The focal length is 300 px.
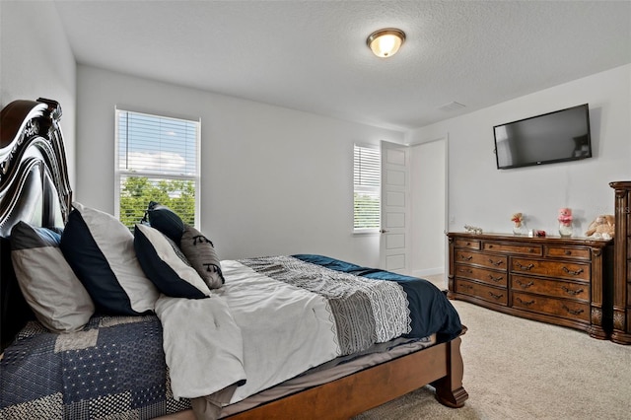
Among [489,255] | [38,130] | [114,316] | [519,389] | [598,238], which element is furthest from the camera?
[489,255]

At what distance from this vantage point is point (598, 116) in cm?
327

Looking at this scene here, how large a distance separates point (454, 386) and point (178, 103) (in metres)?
3.75

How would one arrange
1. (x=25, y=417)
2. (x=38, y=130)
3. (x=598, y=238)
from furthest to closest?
(x=598, y=238) → (x=38, y=130) → (x=25, y=417)

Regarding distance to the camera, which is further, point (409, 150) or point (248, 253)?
point (409, 150)

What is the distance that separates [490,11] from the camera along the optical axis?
2246 millimetres

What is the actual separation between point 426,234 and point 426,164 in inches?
54.1

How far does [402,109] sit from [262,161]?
2.14 m

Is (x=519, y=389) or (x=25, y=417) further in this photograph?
(x=519, y=389)

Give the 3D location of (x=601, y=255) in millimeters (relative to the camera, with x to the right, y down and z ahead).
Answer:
(2748, 440, 2918)

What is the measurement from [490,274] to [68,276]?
4.12 metres

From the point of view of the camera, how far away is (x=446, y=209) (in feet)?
15.9

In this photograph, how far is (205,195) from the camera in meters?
3.65

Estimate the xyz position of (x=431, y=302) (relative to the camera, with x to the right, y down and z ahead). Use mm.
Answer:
(684, 544, 1795)

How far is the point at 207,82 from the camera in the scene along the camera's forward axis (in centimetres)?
344

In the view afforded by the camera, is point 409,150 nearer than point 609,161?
No

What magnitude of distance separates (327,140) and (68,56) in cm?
309

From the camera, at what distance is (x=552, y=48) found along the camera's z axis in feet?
9.04

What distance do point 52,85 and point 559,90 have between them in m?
4.93

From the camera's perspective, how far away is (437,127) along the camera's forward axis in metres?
5.02

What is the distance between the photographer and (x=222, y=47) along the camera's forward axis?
2732 millimetres

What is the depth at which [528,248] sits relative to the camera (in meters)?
3.43

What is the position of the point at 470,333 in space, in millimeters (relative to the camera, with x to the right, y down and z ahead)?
(1525, 1215, 2986)
